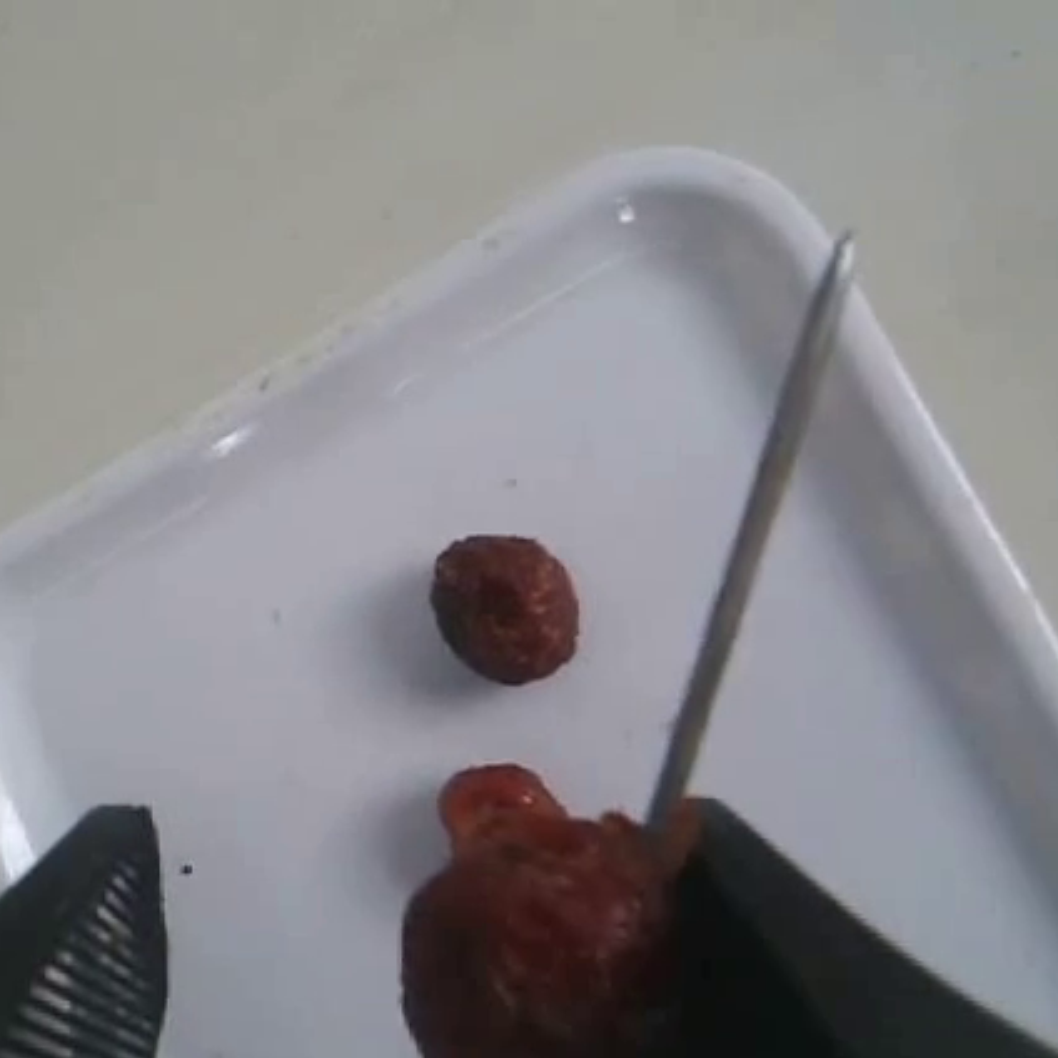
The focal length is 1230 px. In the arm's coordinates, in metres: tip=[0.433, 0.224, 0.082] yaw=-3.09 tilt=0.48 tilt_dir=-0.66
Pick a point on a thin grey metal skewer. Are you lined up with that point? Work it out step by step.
Thin grey metal skewer: pixel (799, 393)
Spot straight below the gripper: (601, 721)
Gap right in the image ≈ 0.031 m
Gap up in the image ≈ 0.056 m
Image right, in the arm's axes = (cos(yaw), sin(yaw)) = (cos(-3.09), sin(-3.09)) = (-0.999, -0.052)
Image up, in the arm's axes = (-sin(yaw), cos(yaw)) = (0.052, -0.999)
Move = gap right * image right + gap up * image up = 0.031 * (-0.999, -0.052) + 0.056 * (0.052, -0.999) = (-0.028, -0.058) m
Target = tip + move = (0.433, 0.224) + (-0.028, -0.058) = (0.405, 0.166) m
Distance to move = sqrt((-0.028)^2 + (-0.058)^2) = 0.064 m
Lined up (within 0.02 m)? 0.064 >= 0.02, so no
